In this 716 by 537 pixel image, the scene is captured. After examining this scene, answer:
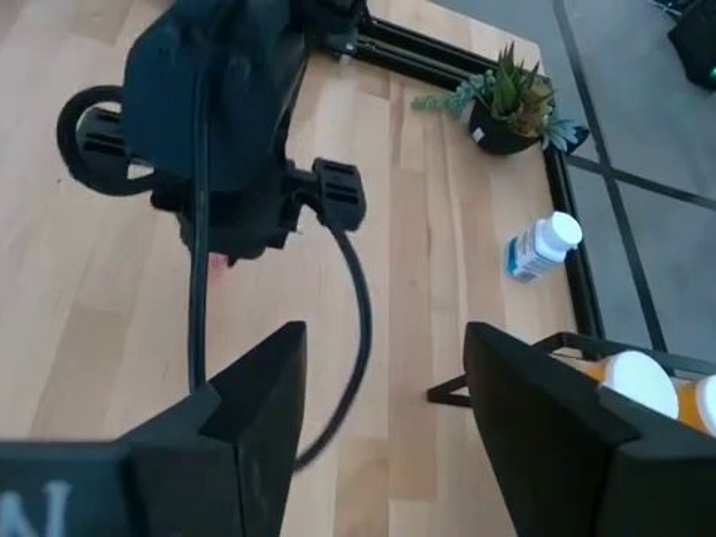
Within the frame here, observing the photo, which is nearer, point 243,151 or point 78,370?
point 243,151

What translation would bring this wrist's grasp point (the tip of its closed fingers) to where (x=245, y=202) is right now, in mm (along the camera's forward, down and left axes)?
(129, -51, 63)

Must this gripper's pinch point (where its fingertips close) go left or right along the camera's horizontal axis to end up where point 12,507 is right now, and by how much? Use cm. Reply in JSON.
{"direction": "left", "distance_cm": 3.1}

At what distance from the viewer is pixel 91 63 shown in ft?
1.624

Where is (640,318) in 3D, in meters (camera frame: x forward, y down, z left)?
(1.933, 0.196, -1.112)

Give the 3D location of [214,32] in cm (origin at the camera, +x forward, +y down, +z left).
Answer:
(16.3, -8.2, 5.0)

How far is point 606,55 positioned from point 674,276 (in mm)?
1508

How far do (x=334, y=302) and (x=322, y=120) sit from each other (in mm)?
238

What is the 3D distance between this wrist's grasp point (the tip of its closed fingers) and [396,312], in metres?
0.387

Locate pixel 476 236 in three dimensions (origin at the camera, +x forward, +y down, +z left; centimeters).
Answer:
(58.6, -3.9, -14.2)

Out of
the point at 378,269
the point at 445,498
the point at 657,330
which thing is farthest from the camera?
the point at 657,330

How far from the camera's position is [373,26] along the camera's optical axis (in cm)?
67.1

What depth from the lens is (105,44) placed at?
51.2 cm

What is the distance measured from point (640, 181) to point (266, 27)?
2.650 m

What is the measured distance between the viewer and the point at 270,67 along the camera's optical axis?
0.173 m

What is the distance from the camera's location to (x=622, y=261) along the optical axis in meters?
2.056

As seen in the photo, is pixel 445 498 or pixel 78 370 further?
pixel 445 498

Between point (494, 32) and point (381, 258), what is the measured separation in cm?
52.9

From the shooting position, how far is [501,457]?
0.287 feet

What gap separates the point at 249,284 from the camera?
1.475 feet

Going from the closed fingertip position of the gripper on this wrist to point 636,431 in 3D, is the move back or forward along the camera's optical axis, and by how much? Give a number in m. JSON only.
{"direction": "back", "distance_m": 0.048}

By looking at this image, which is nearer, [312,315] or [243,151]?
[243,151]

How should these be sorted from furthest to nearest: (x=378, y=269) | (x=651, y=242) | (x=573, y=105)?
(x=573, y=105) → (x=651, y=242) → (x=378, y=269)

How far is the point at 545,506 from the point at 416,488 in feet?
1.251

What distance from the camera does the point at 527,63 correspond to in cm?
80.0

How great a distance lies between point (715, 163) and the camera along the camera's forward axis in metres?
2.743

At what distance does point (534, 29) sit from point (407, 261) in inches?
109.95
